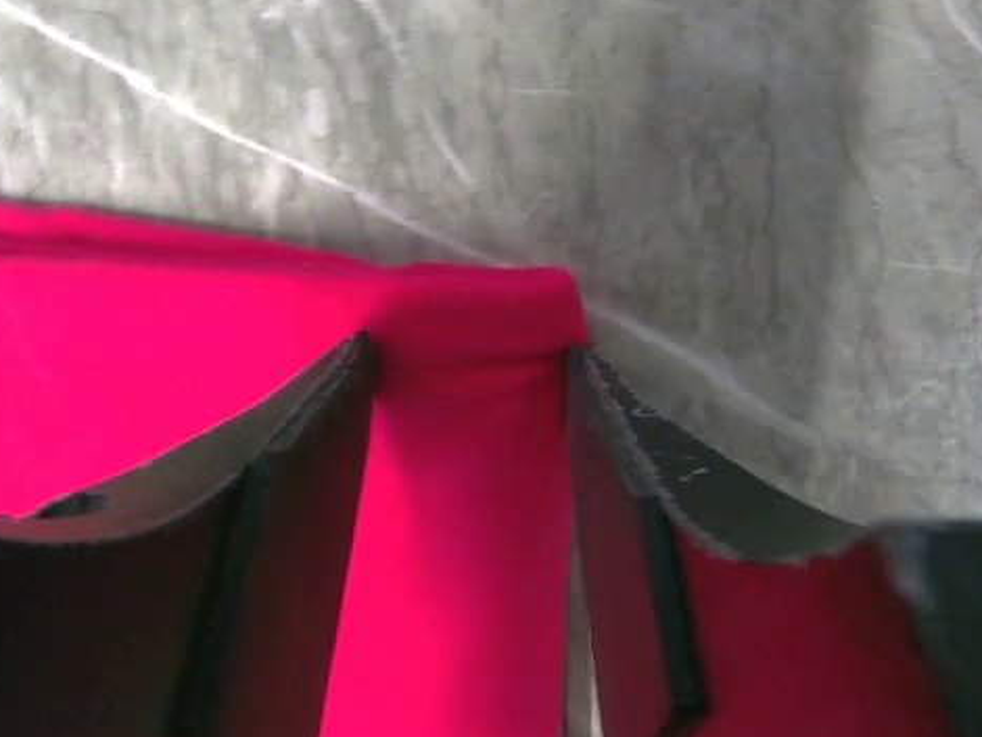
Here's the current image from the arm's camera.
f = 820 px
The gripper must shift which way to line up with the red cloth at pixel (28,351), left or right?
left
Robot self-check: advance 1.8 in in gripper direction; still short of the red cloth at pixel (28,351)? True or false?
False
